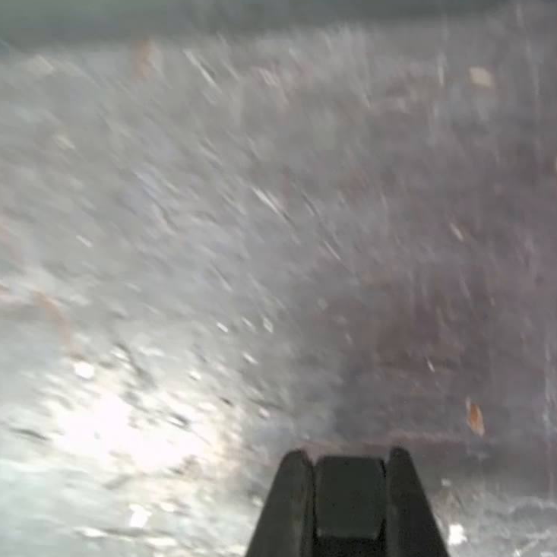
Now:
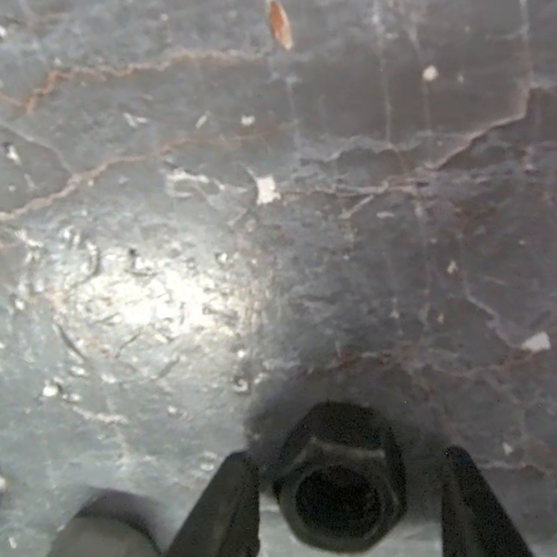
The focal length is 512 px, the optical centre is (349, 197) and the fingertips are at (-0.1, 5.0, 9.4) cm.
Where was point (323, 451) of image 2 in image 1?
out of view
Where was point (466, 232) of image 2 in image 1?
out of view
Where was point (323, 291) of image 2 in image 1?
out of view
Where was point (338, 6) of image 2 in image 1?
[519, 408]
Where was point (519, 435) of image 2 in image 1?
out of view
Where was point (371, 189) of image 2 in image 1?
[537, 535]
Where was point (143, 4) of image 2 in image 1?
[376, 399]
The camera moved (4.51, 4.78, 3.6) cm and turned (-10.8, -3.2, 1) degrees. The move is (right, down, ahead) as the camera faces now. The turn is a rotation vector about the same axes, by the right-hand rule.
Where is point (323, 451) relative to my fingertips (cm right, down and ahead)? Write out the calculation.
Match in image 1: out of view, so can't triangulate
Estimated depth ≈ 8.6 cm
Right of the camera ≈ -0.4 cm
Down from the camera ≈ 4.0 cm
Offset = (right, down, depth) - fingertips = (-0.4, 4.0, 8.6) - (-0.1, 5.0, 9.4) = (-0.3, -1.0, -0.8) cm
Between the fingers? maybe
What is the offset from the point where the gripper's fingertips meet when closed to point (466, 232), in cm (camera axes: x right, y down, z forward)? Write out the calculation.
Match in image 1: out of view, so can't triangulate
Estimated depth ≈ 8.5 cm
Right of the camera = (x - centre x) × depth / focal length = (466 - 349) × 8.5 / 512 = 1.9 cm
Down from the camera = (y - centre y) × depth / focal length = (232 - 197) × 8.5 / 512 = 0.6 cm
Offset = (right, down, depth) - fingertips = (1.9, 0.6, 8.5) - (-0.1, 5.0, 9.4) = (2.0, -4.4, -0.9) cm
Between the fingers? no
